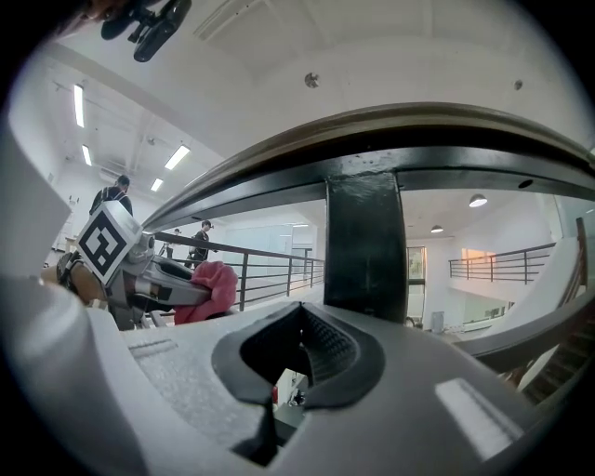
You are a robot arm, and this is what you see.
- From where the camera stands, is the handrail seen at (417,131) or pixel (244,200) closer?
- The handrail seen at (417,131).
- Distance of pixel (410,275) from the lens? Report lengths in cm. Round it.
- ~562 cm.
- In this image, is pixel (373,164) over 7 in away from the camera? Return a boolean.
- False
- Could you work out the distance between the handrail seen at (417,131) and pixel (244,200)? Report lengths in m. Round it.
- ~0.19 m.
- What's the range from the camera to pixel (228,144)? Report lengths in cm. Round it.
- ~142 cm.
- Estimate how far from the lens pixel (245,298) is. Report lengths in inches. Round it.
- ~74 in.
